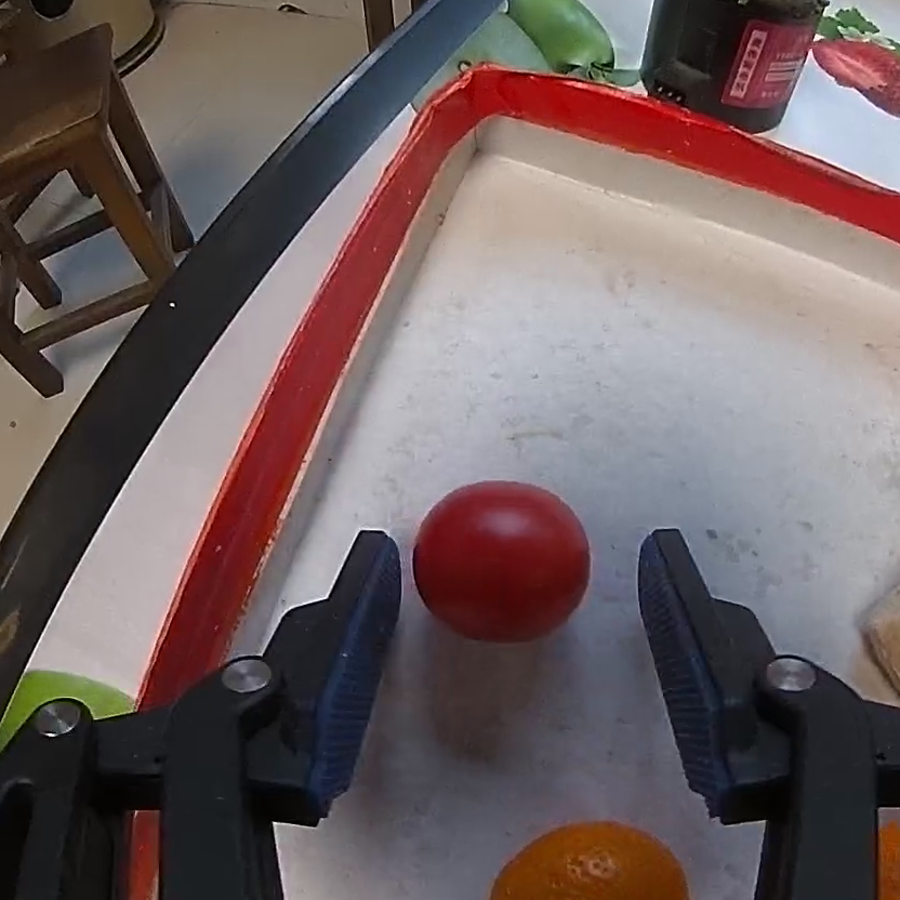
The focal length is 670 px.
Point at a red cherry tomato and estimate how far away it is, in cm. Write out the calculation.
Position in the image: (499, 553)
Edges: (413, 561), (590, 561)
Span in pixels = 590 - 413 = 177 px
Real span ≈ 3.0 cm
Distance = focal length × real span / span in pixels = 670 × 3.0 / 177 = 11.4 cm
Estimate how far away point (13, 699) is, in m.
0.096
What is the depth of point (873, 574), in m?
0.136
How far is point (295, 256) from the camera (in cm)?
15.2
